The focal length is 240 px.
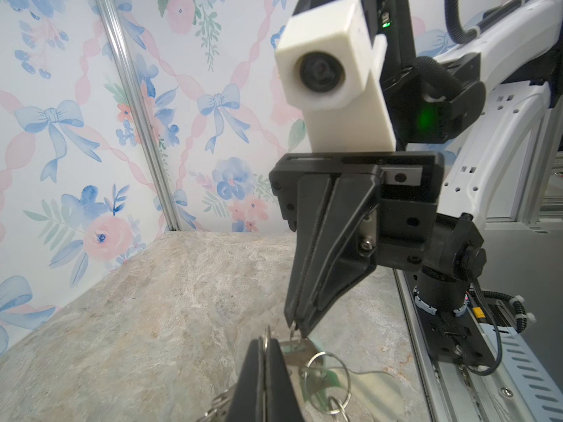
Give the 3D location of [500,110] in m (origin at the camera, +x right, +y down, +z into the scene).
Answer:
(0.295, -0.128, 0.347)

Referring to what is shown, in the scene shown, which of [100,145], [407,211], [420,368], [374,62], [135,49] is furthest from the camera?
[135,49]

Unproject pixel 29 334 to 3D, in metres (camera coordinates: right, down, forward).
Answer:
(-0.524, 0.240, 0.446)

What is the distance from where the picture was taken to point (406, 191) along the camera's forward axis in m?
0.145

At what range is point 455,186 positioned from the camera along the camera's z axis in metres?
0.349

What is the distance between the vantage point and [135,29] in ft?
2.146

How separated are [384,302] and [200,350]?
1.049ft

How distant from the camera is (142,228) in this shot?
0.749 meters

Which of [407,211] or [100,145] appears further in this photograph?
[100,145]

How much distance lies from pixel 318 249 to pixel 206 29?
2.326 ft

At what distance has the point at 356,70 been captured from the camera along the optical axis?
0.311 feet

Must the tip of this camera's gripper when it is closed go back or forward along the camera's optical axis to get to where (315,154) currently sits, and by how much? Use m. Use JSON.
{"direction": "forward", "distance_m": 0.070}

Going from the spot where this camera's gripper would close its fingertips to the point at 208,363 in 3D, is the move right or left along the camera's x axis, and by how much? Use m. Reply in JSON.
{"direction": "left", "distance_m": 0.106}

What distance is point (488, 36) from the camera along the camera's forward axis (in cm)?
28.4

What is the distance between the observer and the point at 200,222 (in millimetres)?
849

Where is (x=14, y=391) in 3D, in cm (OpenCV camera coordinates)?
(-43.3, 27.3, 34.4)

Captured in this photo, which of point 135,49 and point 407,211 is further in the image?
point 135,49

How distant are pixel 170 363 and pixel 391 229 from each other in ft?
1.262

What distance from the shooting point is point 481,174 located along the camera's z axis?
33.6 cm

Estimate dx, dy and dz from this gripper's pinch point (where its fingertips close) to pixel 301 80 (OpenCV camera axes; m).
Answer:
(0.016, -0.106, 0.013)

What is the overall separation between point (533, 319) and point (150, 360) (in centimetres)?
57.4

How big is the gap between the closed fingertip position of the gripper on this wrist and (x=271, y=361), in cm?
1.7

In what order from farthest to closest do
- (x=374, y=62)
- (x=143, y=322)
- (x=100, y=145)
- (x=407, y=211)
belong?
(x=100, y=145), (x=143, y=322), (x=407, y=211), (x=374, y=62)

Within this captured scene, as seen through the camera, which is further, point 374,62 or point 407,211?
point 407,211

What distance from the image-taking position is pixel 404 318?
389mm

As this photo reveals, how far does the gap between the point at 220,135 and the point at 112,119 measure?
31.7 centimetres

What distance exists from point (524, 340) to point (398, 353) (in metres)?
0.163
